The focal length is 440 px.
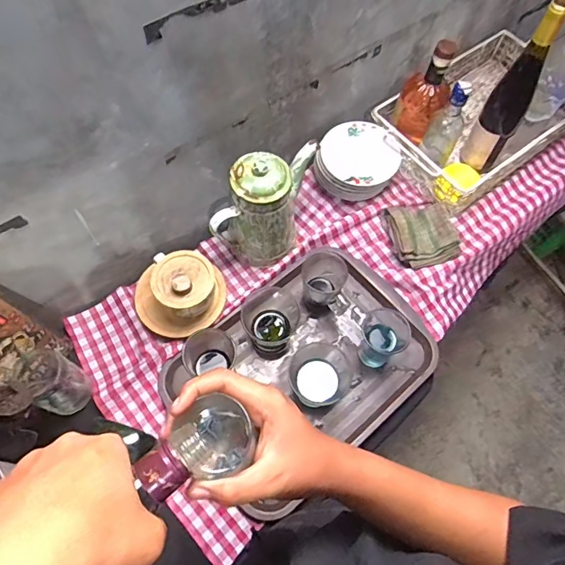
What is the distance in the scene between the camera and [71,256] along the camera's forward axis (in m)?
0.687

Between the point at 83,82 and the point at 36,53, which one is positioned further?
the point at 83,82

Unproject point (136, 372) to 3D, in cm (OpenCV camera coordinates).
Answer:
(-24.3, 15.0, 74.0)

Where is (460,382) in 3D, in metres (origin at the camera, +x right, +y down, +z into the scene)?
(0.600, 0.336, 1.507)

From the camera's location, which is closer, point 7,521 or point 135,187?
point 7,521

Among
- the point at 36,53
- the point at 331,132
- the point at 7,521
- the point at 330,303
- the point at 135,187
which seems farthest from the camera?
the point at 331,132

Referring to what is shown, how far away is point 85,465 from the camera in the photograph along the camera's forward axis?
24.7cm

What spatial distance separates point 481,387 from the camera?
4.937 ft

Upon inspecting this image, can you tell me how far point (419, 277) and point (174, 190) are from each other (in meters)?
0.454

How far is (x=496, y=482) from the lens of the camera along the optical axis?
1.399 m

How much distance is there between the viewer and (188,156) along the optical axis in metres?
0.688

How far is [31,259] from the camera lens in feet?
2.091

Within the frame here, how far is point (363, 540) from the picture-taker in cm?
37.3

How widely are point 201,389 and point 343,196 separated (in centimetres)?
65.0

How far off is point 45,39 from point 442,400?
1449 mm

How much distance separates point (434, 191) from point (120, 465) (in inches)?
30.43

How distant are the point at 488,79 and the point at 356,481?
102.7 centimetres

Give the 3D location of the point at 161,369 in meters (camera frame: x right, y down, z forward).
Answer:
(-0.203, 0.145, 0.745)

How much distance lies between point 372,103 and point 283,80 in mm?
284

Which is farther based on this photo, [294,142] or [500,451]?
[500,451]

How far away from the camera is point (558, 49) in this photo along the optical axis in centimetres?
77.6

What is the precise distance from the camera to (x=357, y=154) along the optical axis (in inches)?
33.42

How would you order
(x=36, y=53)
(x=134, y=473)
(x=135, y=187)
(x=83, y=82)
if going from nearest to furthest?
(x=134, y=473) → (x=36, y=53) → (x=83, y=82) → (x=135, y=187)
